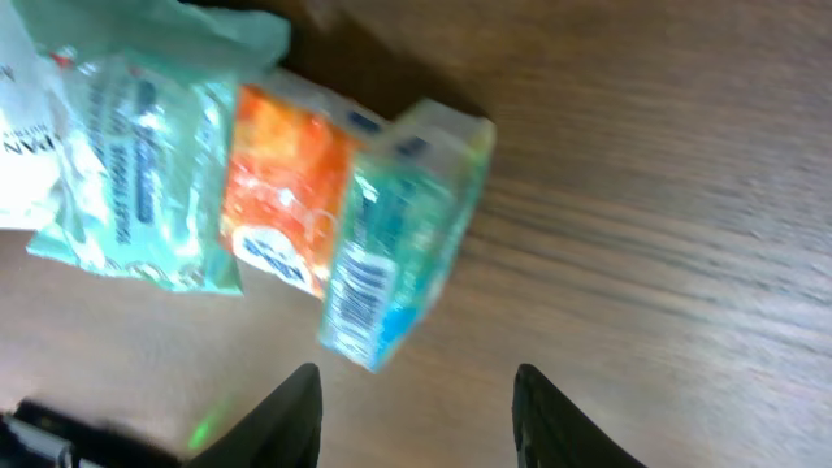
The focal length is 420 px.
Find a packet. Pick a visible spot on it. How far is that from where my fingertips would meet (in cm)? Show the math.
Where the fingertips would meet: pixel (411, 388), depth ≈ 9.5 cm
Packet: pixel (420, 169), depth ≈ 10.1 cm
Forward = object depth − fingertip depth = 10.1 − 9.5 = 0.6 cm
Right of the fingertips ≈ 0.2 cm
Down from the fingertips ≈ -5.0 cm
Distance = √(forward² + right² + down²) = √(0.6² + 0.2² + (-5.0)²) = 5.0 cm
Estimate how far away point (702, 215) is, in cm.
13.0
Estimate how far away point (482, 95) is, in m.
0.13
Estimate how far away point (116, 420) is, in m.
0.40
